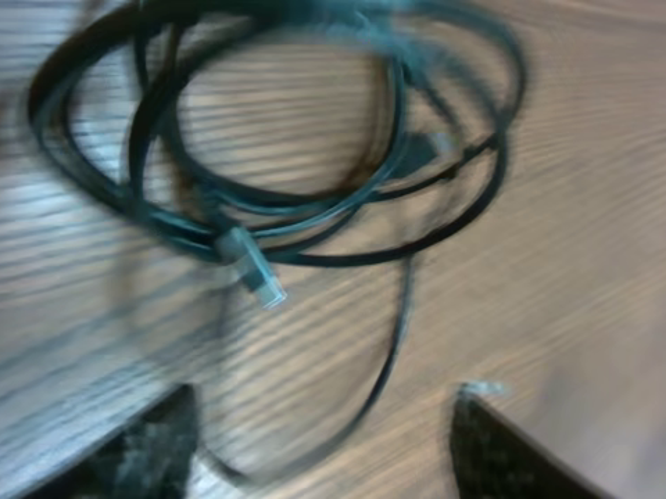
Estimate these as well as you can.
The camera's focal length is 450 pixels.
Distance between end-effector fingertips and the metal-tipped plug? Answer in a sentence.
Answer:
From the fingertips, the distance to the metal-tipped plug comes to 0.073 metres.
